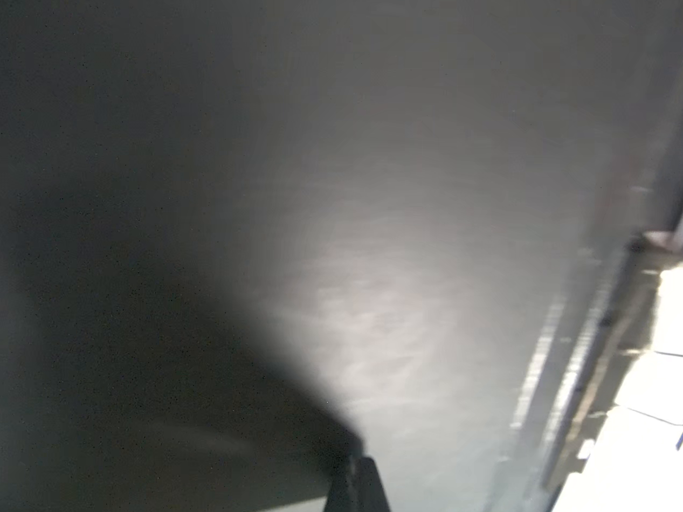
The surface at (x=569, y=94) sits 2.9 inches from the camera.
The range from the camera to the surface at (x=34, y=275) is 2.1 inches.
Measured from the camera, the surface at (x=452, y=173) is 2.8 inches away.
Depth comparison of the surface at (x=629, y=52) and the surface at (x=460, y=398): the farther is the surface at (x=460, y=398).
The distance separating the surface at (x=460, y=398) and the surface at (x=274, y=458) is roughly 2.0 inches.
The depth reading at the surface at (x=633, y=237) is 3.8 inches.
